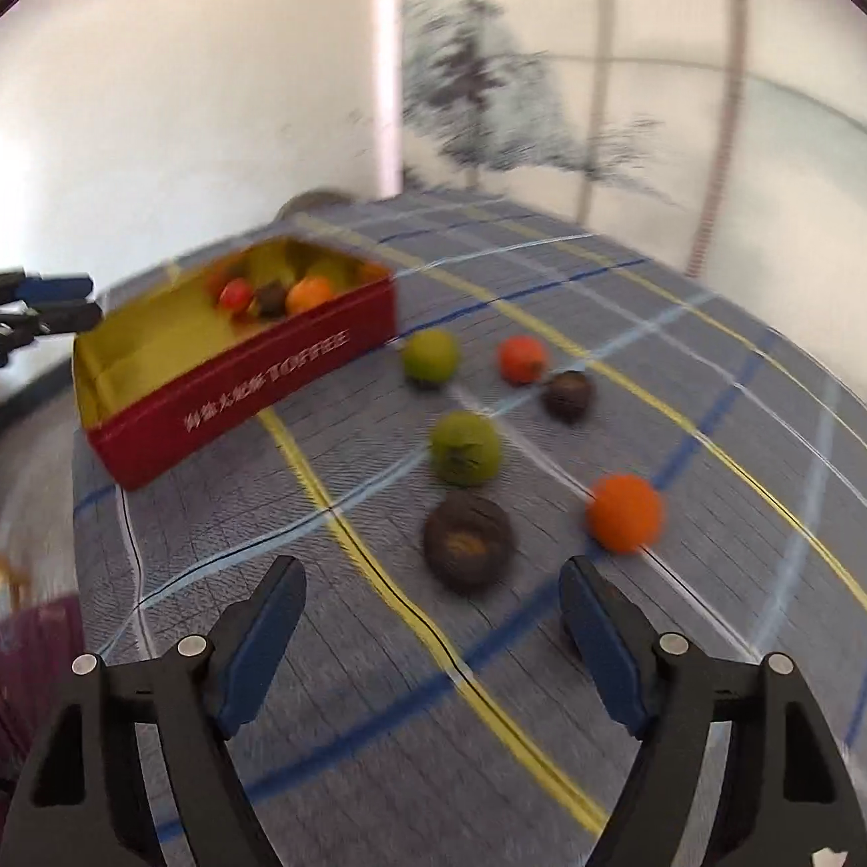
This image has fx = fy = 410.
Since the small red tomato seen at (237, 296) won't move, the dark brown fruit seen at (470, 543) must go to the left in the image to meet it.
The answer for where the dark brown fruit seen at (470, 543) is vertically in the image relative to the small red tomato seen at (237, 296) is down.
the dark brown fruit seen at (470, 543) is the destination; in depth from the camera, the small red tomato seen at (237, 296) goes closer
